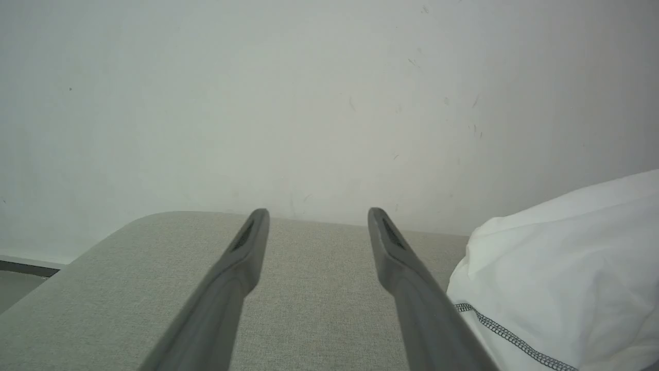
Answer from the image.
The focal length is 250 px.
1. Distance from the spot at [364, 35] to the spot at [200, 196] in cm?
The 3D distance between the spot at [200, 196] and the spot at [364, 35] comes to 52.8 centimeters.
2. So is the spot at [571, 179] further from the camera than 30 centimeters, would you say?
yes
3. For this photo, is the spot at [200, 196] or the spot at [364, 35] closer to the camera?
Of the two, the spot at [200, 196] and the spot at [364, 35], the one nearest the camera is the spot at [364, 35].
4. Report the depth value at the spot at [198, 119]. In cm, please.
From the lens, the spot at [198, 119] is about 56.5 centimeters away.
